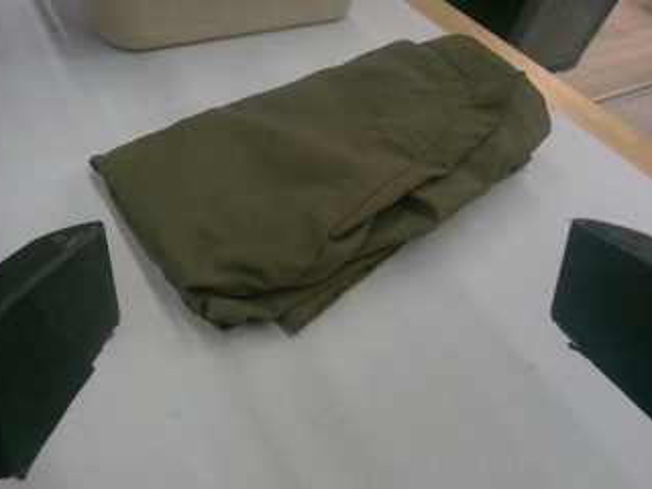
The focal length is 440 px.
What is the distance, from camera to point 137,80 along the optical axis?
33.3cm

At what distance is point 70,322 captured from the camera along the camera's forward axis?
2.77 inches

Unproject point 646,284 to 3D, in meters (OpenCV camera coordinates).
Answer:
(0.051, 0.006, 0.072)

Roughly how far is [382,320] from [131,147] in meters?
0.176

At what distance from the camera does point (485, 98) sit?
0.295 meters

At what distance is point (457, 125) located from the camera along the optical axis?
28.4cm

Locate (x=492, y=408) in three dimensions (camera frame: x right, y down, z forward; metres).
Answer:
(0.081, 0.081, 0.221)

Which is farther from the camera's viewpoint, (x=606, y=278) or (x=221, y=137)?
(x=221, y=137)

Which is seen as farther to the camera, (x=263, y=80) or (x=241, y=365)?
(x=263, y=80)

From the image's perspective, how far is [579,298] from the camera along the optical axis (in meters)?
0.084

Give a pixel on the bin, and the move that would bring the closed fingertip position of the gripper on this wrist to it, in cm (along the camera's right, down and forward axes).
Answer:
(208,21), offset (-10.2, -19.4, 25.4)

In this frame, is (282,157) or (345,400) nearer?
(345,400)

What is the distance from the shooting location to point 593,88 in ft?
6.685

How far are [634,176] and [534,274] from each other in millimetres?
169

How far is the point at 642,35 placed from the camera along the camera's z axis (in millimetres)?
2534

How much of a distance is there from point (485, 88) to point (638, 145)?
0.819 feet

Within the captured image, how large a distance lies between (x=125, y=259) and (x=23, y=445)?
0.613 ft

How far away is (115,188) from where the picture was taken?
241 mm
